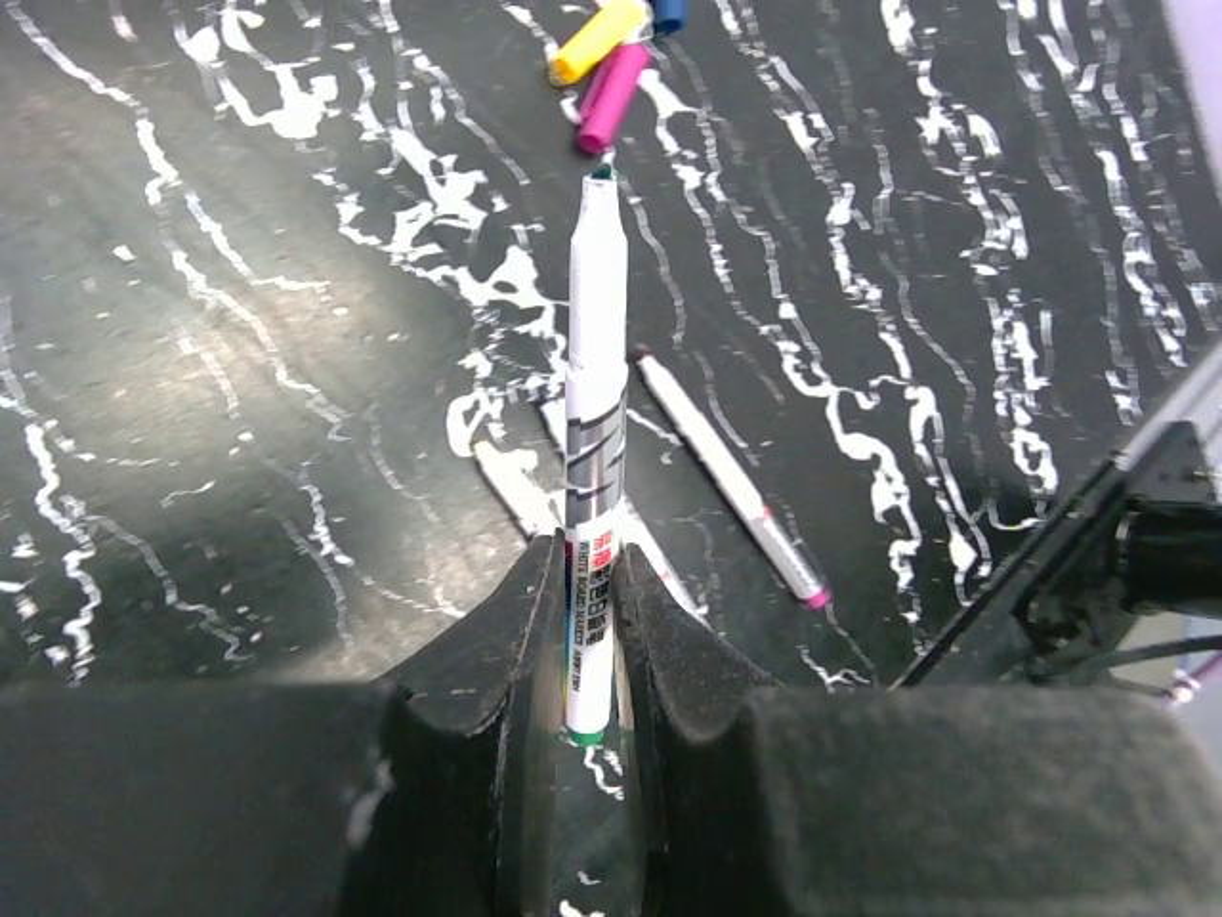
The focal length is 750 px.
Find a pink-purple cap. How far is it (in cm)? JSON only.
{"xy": [604, 106], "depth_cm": 26.6}
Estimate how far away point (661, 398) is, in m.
0.281
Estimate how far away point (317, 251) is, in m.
0.229
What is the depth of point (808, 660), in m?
0.319
